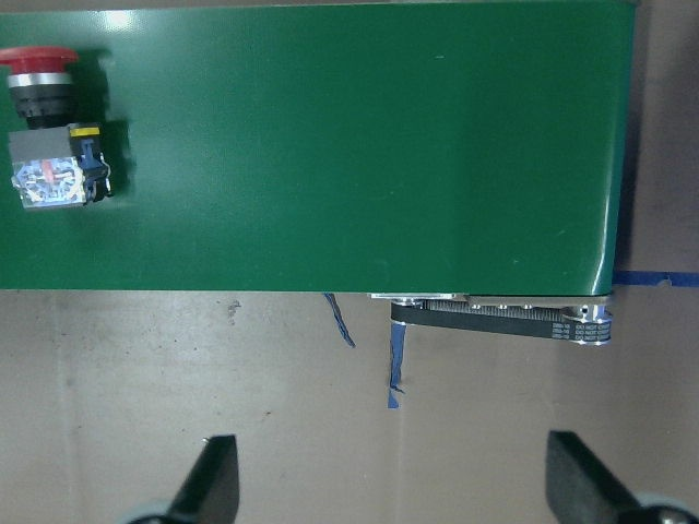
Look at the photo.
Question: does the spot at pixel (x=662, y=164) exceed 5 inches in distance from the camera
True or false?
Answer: True.

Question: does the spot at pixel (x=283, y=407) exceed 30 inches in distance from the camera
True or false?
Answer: False.

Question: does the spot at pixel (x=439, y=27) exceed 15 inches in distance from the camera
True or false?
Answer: False.

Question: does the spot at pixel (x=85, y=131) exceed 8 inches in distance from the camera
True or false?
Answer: True.

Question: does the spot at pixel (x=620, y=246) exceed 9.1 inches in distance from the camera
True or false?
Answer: True.

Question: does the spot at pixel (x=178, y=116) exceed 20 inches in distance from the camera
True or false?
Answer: False.

